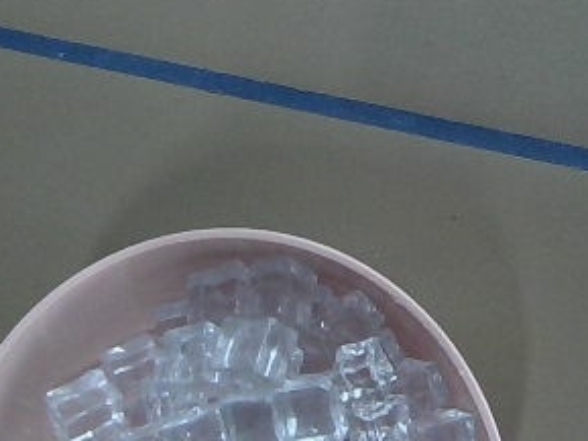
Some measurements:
To grasp the ice at (82, 405), the gripper must open about 25 mm.
